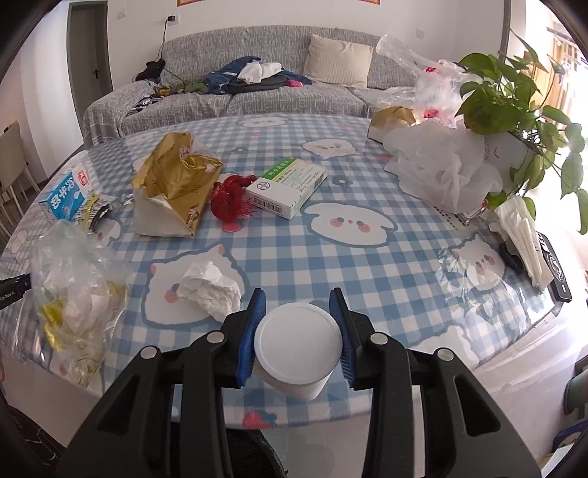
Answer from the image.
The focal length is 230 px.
Of the spot at pixel (196, 171) and the spot at pixel (451, 295), the camera is farther from the spot at pixel (196, 171).
Along the camera's viewing axis, the spot at pixel (366, 339) is 3.0 in out.
Judging by eye, the spot at pixel (346, 71) is 45.1 in from the camera.
The range from the camera to the spot at pixel (187, 71) is 43.0 in.
In this image, the depth of the spot at pixel (363, 172) is roughly 13.2 in.
